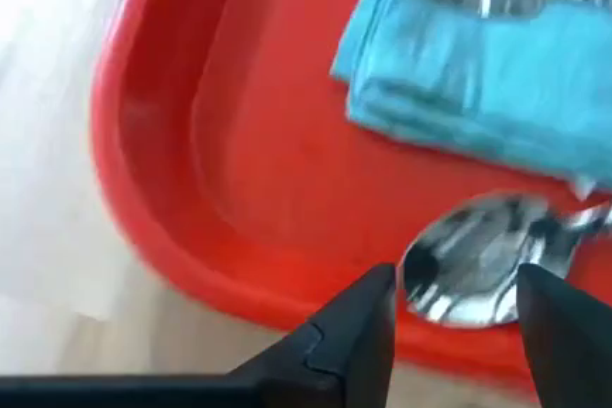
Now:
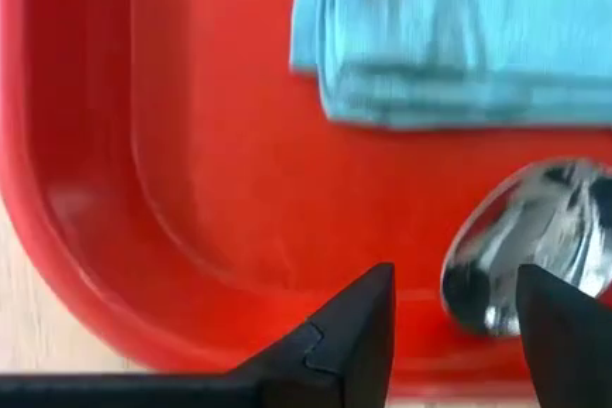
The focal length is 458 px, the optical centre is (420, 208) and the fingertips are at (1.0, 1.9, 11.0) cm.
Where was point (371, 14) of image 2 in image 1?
[400, 49]
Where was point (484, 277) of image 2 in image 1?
[436, 263]
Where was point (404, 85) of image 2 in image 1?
[412, 106]
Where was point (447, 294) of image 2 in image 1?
[405, 275]
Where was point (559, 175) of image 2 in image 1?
[514, 204]
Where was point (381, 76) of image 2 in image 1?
[397, 96]
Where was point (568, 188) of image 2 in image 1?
[519, 216]
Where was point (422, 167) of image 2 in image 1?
[410, 173]
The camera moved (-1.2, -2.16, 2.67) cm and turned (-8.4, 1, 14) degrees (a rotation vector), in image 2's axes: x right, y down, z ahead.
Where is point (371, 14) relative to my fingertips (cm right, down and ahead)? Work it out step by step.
In image 1: (400, 49)
Lens distortion: small
With the camera's turn undone = (400, 49) rotated by (8.4, -1, -14) degrees = (342, -19)
Shift in y = -19 - 14 = -33 px
Pixels from centre = -19 - 208 = -227 px
Depth = (focal length · move down - pixels from centre · move ahead) / shift = (458 · (-2.16) - (-227) · 2.67) / (-33) = (-989.28 - (-606.09)) / (-33) = -383.19 / (-33) = 11.6 cm
Right of the camera = (x - centre x) · depth / focal length = (371 - 420) · 11.6 / 458 = -1.2 cm
Down from the camera = (y - centre y) · depth / focal length = (14 - 208) · 11.6 / 458 = -4.9 cm
From the fingertips = (right, down, depth) - fingertips = (-1.2, -4.9, 11.6) - (1.0, 1.9, 11.0) = (-2.2, -6.8, 0.6) cm
Between the fingers? no
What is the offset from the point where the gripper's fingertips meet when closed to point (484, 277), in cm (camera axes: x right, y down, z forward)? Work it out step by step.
In image 1: (436, 263)
Lens distortion: small
With the camera's turn undone = (436, 263) rotated by (8.4, -1, -14) degrees = (433, 192)
Shift in y = 192 - 277 = -85 px
Pixels from centre = 192 - 208 = -16 px
Depth = (focal length · move down - pixels from centre · move ahead) / shift = (458 · (-2.16) - (-16) · 2.67) / (-85) = (-989.28 - (-42.72)) / (-85) = -946.56 / (-85) = 11.1 cm
Right of the camera = (x - centre x) · depth / focal length = (484 - 420) · 11.1 / 458 = 1.6 cm
Down from the camera = (y - centre y) · depth / focal length = (277 - 208) · 11.1 / 458 = 1.7 cm
From the fingertips = (right, down, depth) - fingertips = (1.6, 1.7, 11.1) - (1.0, 1.9, 11.0) = (0.6, -0.2, 0.1) cm
Between the fingers? yes
